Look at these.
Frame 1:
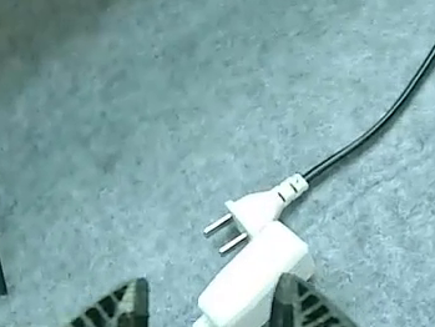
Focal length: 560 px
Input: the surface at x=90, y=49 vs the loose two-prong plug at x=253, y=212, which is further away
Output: The surface at x=90, y=49
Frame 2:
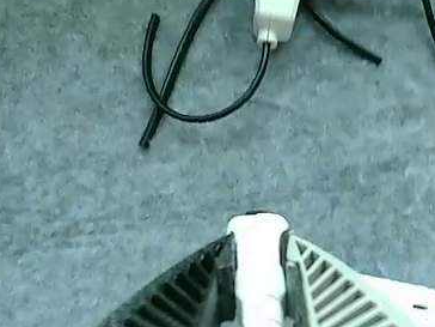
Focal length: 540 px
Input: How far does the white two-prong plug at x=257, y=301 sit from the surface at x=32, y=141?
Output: 18.8 centimetres
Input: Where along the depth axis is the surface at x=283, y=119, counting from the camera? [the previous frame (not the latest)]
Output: 28.8 centimetres
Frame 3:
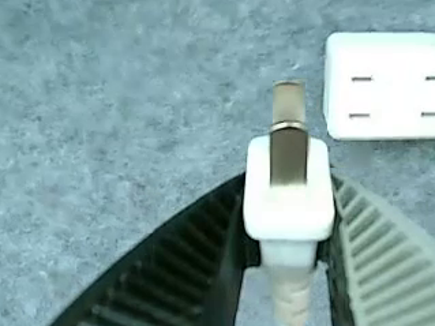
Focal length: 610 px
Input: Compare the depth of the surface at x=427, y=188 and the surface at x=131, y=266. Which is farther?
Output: The surface at x=427, y=188
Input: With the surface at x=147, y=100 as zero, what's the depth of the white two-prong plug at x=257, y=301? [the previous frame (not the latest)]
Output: -15.5 centimetres
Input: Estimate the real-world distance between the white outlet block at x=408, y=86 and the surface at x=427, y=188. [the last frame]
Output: 5.4 centimetres
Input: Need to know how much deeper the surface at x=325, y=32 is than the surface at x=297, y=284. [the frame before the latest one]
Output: 15.7 centimetres
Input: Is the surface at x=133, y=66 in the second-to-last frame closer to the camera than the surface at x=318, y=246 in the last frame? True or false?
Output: False
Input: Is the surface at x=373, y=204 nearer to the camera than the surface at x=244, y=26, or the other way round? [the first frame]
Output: The surface at x=373, y=204
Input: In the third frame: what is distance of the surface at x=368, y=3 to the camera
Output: 18.3 centimetres
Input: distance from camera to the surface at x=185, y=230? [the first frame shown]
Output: 27.1 centimetres
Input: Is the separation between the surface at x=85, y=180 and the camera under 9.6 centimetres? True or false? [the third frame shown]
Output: False
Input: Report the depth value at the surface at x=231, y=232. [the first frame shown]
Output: 26.5 centimetres
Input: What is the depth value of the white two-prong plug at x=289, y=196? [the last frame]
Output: 11.7 centimetres
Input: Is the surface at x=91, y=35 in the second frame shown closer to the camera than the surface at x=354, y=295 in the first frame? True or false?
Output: False
